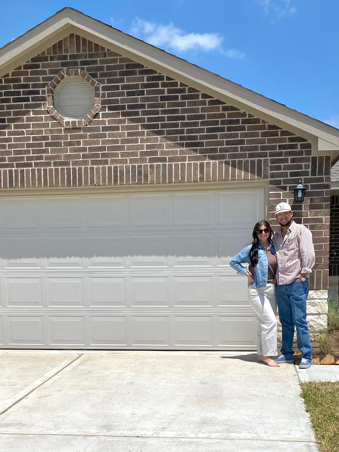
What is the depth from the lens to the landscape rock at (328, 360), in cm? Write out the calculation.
Edge pixels: (319, 360), (335, 360)
Real size across the line of sight ≈ 20.1 cm
Size in pixels = 335 − 319 = 16 px
Focal length ≈ 410 px
Depth = focal length × real size / size in pixels = 410 × 20.1 / 16 = 515.1 cm
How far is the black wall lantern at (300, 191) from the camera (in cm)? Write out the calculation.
Edge pixels: (301, 181), (296, 202)
Real size across the line of sight ≈ 29.0 cm
Size in pixels = √((301 − 296)² + (202 − 181)²) = 22 px
Depth = focal length × real size / size in pixels = 410 × 29.0 / 22 = 540.5 cm
